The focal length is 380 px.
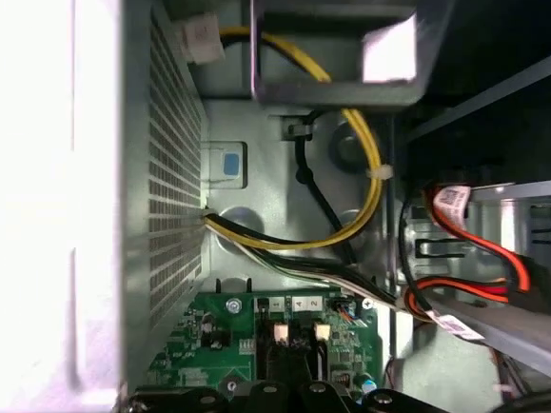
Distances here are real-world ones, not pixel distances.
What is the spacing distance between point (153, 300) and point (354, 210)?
0.513ft

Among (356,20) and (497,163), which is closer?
(356,20)

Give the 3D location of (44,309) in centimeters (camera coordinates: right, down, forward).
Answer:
(-3.7, 1.7, 5.8)

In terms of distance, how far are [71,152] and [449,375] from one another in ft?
0.79

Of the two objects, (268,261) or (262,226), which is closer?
(268,261)

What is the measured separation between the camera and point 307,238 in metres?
0.22

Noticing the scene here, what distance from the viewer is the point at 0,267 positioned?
5.8 centimetres

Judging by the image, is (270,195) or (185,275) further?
(270,195)

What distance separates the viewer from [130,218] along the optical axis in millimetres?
65

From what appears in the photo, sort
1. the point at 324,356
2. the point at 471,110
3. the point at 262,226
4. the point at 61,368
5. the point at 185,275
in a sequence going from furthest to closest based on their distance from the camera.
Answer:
the point at 262,226 > the point at 324,356 > the point at 471,110 > the point at 185,275 > the point at 61,368

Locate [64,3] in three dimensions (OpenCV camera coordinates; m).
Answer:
(-0.034, -0.033, 0.060)

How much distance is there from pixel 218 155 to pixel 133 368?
0.521 ft

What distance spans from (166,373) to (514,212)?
21.6cm

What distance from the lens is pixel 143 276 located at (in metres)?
0.07

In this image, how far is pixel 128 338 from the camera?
62mm

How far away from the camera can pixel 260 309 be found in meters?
0.20

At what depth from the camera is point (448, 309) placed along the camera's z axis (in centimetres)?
15.3

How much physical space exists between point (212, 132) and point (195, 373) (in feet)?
0.43

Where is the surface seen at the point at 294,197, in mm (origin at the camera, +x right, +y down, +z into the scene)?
(11, -5, 216)

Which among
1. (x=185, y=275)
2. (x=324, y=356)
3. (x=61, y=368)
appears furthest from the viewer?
(x=324, y=356)

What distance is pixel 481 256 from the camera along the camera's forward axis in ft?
0.71

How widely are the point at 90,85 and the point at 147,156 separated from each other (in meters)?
0.02

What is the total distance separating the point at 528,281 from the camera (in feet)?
0.44
